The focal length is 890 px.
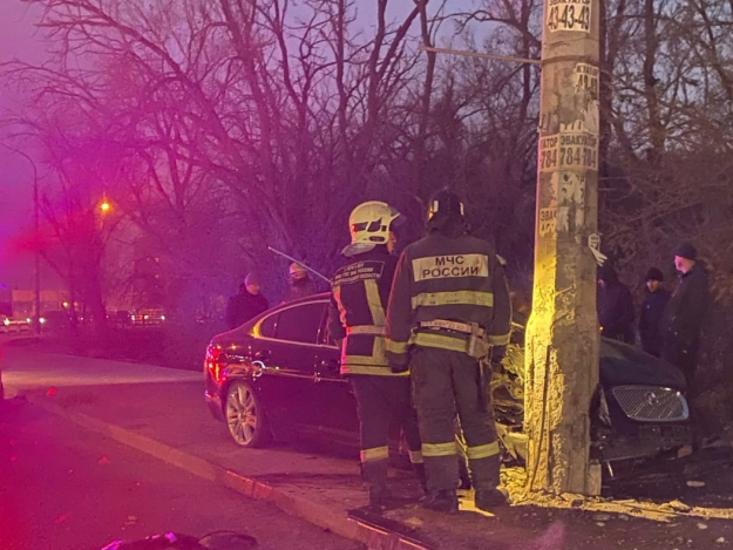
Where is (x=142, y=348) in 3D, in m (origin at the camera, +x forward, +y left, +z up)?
(25.11, 6.26, -2.07)

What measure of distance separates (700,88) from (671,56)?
63 cm

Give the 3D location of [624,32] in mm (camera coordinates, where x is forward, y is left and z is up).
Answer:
(13440, -3925, 3693)

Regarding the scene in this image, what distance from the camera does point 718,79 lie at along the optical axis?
1017 cm

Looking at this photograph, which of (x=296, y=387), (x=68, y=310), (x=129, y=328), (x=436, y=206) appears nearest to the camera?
(x=436, y=206)

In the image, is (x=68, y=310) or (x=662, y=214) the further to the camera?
(x=68, y=310)

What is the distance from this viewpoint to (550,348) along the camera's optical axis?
5.41 meters

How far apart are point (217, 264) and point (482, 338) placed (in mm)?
17212

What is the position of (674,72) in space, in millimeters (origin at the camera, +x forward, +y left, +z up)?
(10762, -3769, 2480)

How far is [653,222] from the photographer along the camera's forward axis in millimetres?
12039

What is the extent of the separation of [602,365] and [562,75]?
2.00 m

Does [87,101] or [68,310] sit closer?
[87,101]

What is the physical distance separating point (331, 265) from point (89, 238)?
18076 mm

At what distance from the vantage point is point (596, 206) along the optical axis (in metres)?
5.55

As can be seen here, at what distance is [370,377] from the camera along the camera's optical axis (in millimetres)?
5523

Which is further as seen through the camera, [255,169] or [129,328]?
[129,328]

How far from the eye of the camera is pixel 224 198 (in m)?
18.8

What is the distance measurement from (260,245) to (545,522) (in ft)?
45.6

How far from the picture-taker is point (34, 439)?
9737 mm

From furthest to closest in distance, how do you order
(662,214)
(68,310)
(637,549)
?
(68,310), (662,214), (637,549)

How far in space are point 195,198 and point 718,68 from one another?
43.1 ft

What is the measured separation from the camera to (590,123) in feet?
18.0

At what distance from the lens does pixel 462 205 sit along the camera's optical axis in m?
5.42
